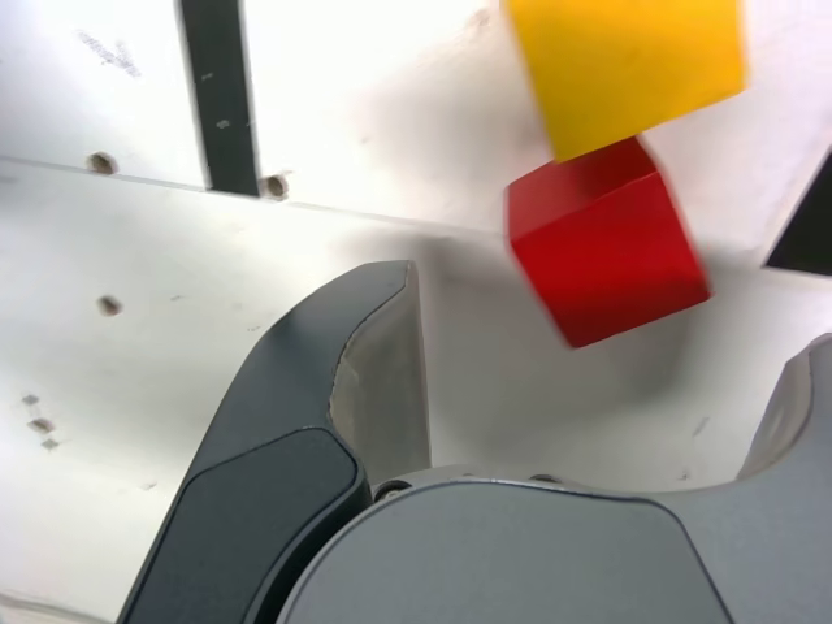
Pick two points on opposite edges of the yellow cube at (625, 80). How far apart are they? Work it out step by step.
True span ≈ 4.2 cm
Opposite edges: (529, 80), (745, 80)
Apparent span = 745 - 529 = 216 px
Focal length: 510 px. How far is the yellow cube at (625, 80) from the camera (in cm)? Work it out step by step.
Depth = focal length · true span / apparent span = 510 · 4.2 / 216 = 9.9 cm
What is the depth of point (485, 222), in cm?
17.1
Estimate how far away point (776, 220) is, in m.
0.15
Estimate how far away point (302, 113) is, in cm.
15.9
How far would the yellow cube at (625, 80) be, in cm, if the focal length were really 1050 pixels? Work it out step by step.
Depth = focal length · true span / apparent span = 1050 · 4.2 / 216 = 20.4 cm
